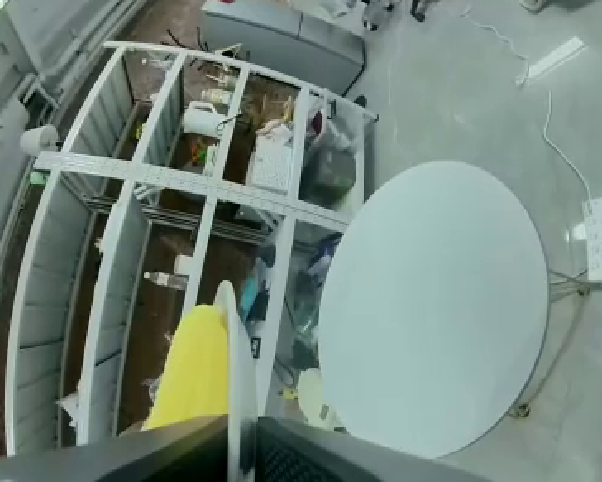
Q: What's the camera depth reading for the point at (281, 169)?
A: 1.38 m
Q: If I'm looking through this camera, how far away is the point at (301, 86)?
A: 1.62 m
Q: Can you measure the point at (291, 113) to the point at (281, 169)?
A: 0.56 m
Q: Say which is nearer to the lens: the point at (101, 386) or the point at (88, 267).
A: the point at (101, 386)
Q: Say how much deeper the point at (291, 113) sits than the point at (455, 441).
A: 1.46 m
